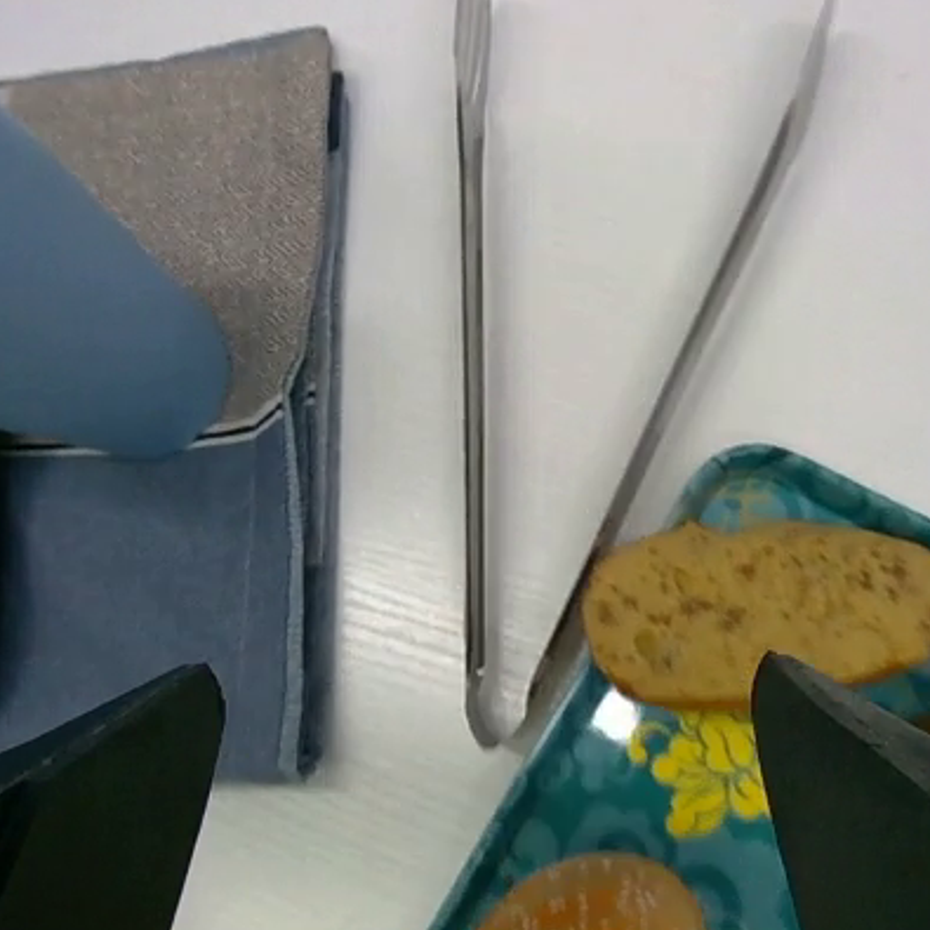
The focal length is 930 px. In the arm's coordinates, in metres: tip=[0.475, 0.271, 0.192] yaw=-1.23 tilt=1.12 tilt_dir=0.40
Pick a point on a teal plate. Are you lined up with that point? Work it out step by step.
Teal plate: at (632, 775)
Going straight down, the gripper lands at: (569, 730)
Offset right in the picture ≈ 0.019 m
Offset up in the picture ≈ -0.014 m
Picture right, in the arm's axes = (cos(yaw), sin(yaw)) = (cos(-1.23), sin(-1.23)) = (0.334, -0.942)
Picture up, in the arm's axes = (-sin(yaw), cos(yaw)) = (0.942, 0.334)
Move = offset right × picture right + offset up × picture up = 0.019 × (0.334, -0.942) + (-0.014) × (0.942, 0.334) = (-0.007, -0.023) m
Target = tip + move = (0.475, 0.271) + (-0.007, -0.023) = (0.468, 0.248) m
Distance to move = √((-0.007)² + (-0.023)²) = 0.024 m
Lined up (within 0.02 m)? 0.024 ≥ 0.02, so no
